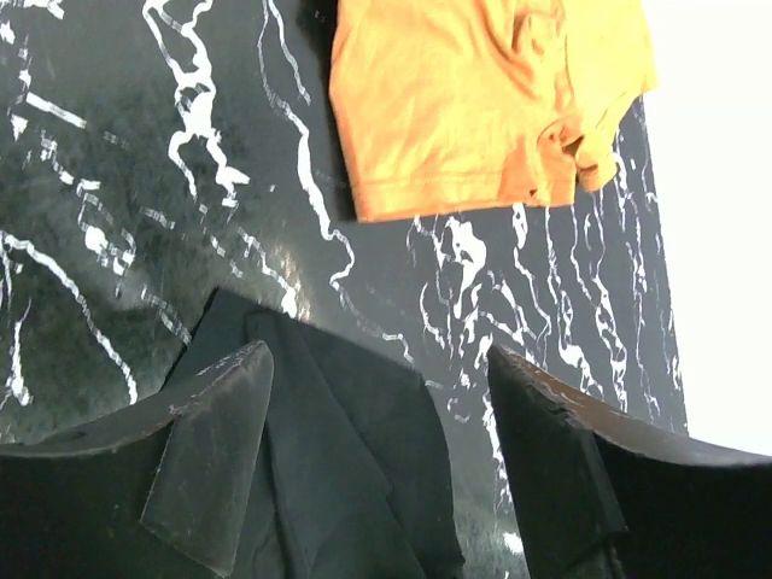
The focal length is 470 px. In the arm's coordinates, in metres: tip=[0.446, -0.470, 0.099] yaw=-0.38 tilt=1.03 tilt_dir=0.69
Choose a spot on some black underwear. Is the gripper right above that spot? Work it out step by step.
Black underwear: at (351, 448)
Where the gripper would land: (273, 334)
Error right in the picture ~ 0.044 m
Error up in the picture ~ -0.061 m
Picture right, in the arm's axes = (cos(yaw), sin(yaw)) = (cos(-0.38), sin(-0.38)) = (0.929, -0.371)
Picture up, in the arm's axes = (-sin(yaw), cos(yaw)) = (0.371, 0.929)
Move = error right * picture right + error up * picture up = 0.044 * (0.929, -0.371) + (-0.061) * (0.371, 0.929) = (0.018, -0.073) m
Target = tip + move = (0.446, -0.470) + (0.018, -0.073) = (0.464, -0.543) m
Length of the move = sqrt(0.018**2 + (-0.073)**2) = 0.075 m
Lined up (within 0.02 m)? 0.075 >= 0.02, so no
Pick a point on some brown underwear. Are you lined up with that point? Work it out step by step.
Brown underwear: at (471, 109)
Where the gripper would land: (273, 334)
Error right in the picture ~ 0.116 m
Error up in the picture ~ 0.125 m
Picture right, in the arm's axes = (cos(yaw), sin(yaw)) = (cos(-0.38), sin(-0.38)) = (0.929, -0.371)
Picture up, in the arm's axes = (-sin(yaw), cos(yaw)) = (0.371, 0.929)
Move = error right * picture right + error up * picture up = 0.116 * (0.929, -0.371) + 0.125 * (0.371, 0.929) = (0.154, 0.073) m
Target = tip + move = (0.446, -0.470) + (0.154, 0.073) = (0.600, -0.397) m
Length of the move = sqrt(0.154**2 + 0.073**2) = 0.170 m
Lined up (within 0.02 m)? 0.170 >= 0.02, so no
